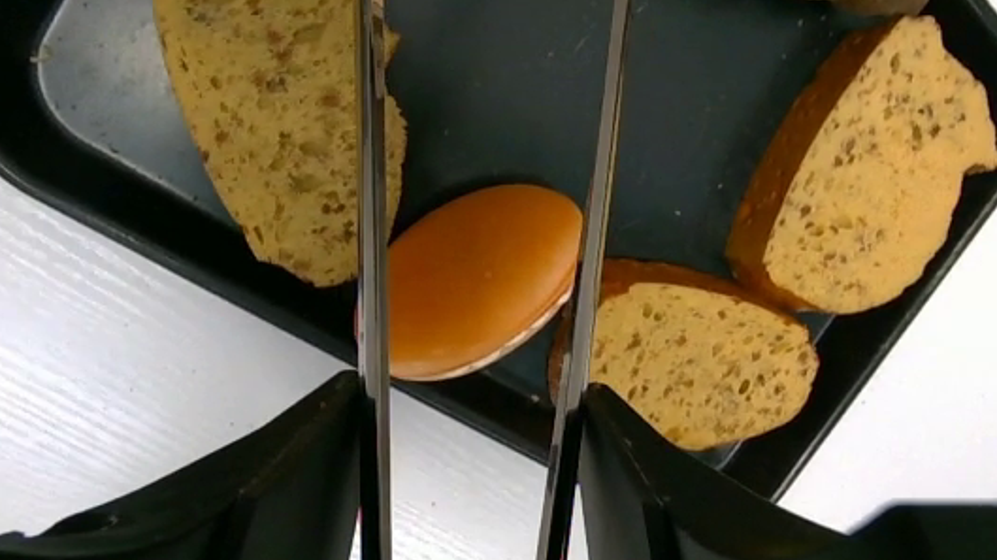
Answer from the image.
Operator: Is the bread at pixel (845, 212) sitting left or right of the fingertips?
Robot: right
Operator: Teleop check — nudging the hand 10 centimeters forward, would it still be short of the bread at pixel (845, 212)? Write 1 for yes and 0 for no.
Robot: 1
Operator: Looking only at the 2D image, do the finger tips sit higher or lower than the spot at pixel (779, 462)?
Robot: higher
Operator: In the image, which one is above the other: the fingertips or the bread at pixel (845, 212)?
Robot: the bread at pixel (845, 212)
